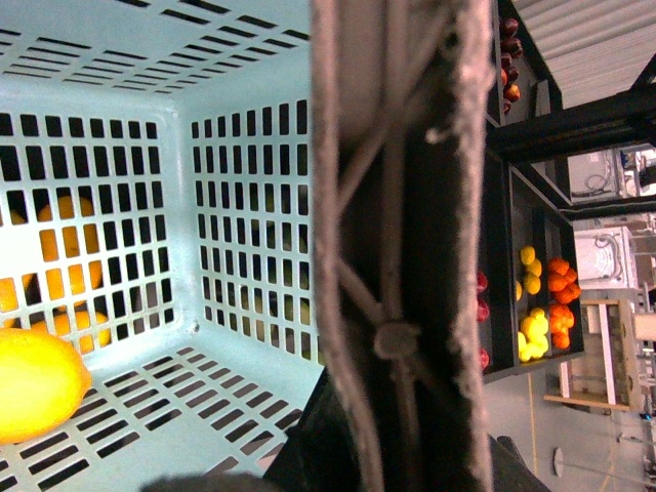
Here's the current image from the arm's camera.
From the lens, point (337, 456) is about 6 cm away.
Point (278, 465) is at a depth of 6 cm.
